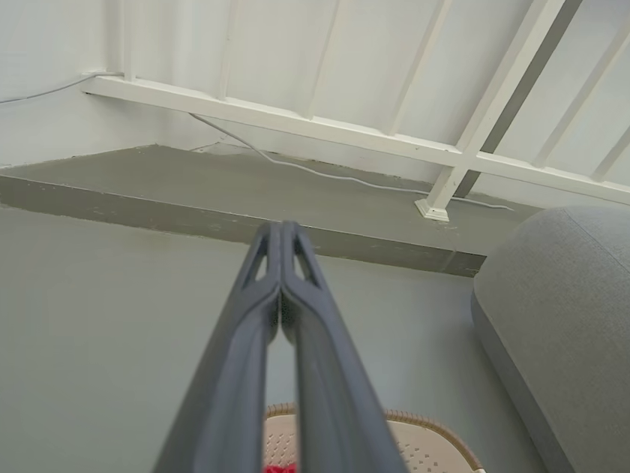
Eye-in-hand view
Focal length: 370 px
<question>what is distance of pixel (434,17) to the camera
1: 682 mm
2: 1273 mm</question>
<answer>1</answer>
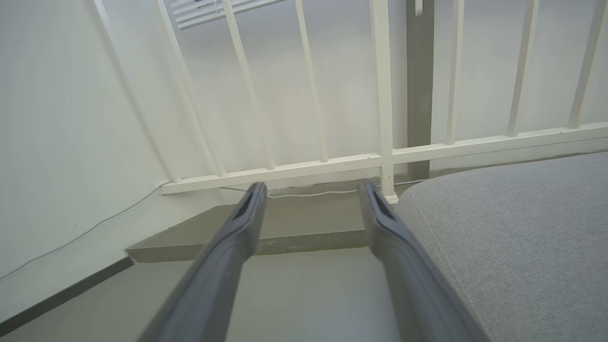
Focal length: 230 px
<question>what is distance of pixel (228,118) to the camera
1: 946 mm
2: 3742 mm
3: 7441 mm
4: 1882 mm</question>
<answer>1</answer>
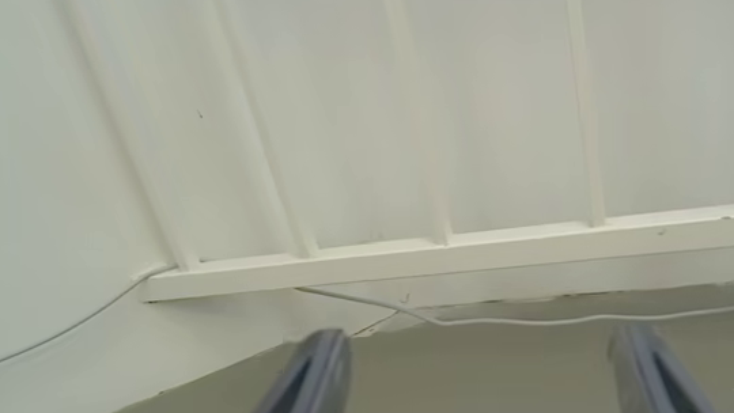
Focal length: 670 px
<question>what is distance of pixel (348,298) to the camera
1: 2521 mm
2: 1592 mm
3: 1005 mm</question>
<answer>3</answer>
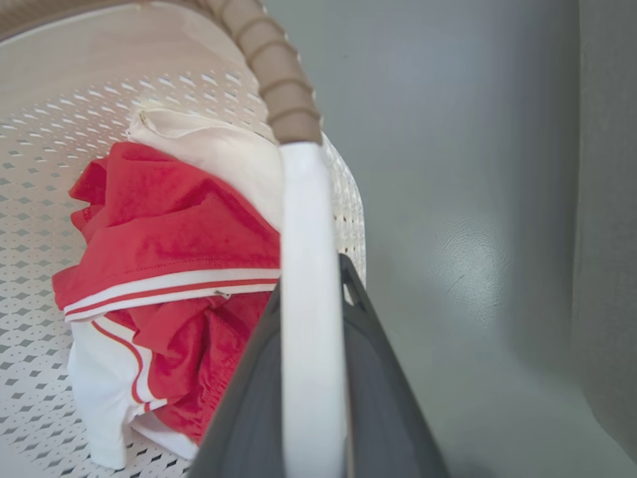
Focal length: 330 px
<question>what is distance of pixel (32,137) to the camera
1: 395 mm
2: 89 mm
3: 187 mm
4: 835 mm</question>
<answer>3</answer>
